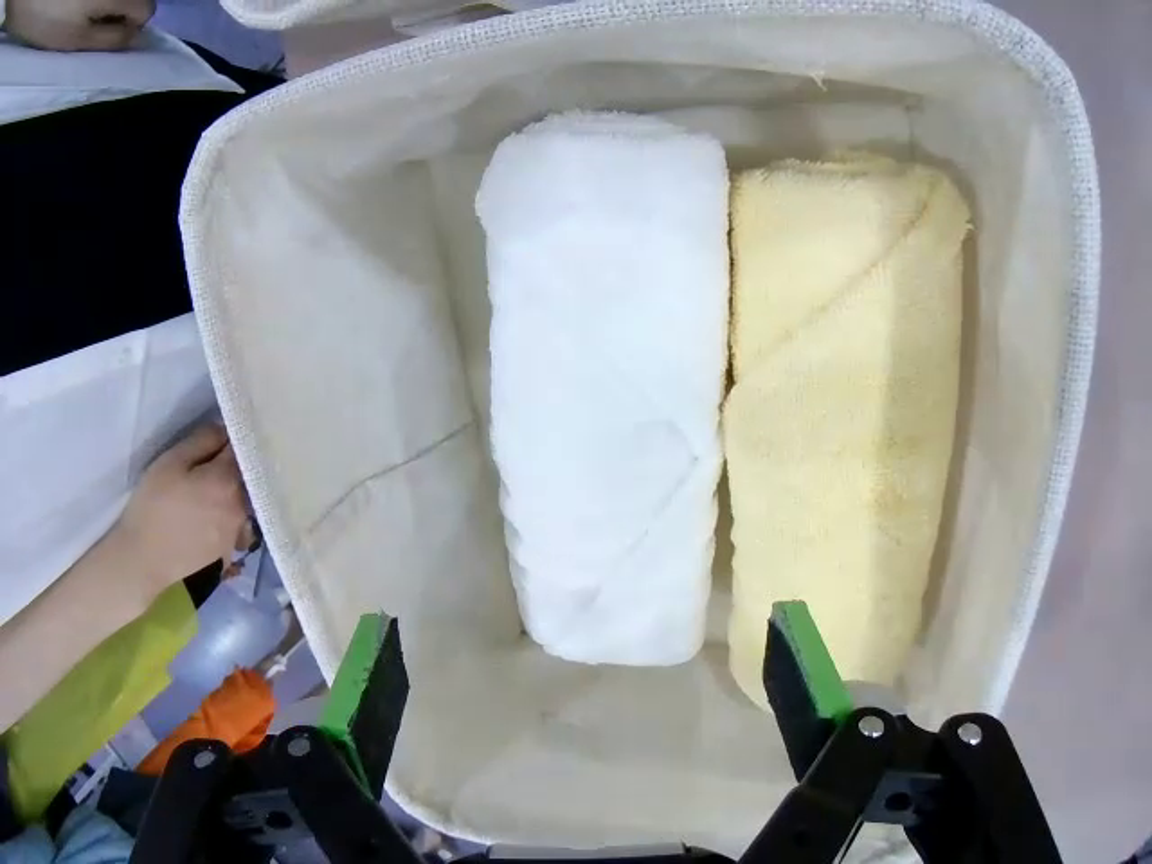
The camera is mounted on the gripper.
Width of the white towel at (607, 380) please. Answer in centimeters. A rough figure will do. 8 centimeters
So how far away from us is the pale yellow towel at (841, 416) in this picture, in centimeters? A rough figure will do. 19 centimeters
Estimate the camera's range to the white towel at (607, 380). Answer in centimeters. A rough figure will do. 21 centimeters
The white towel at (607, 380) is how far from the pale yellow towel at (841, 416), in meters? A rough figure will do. 0.08 meters
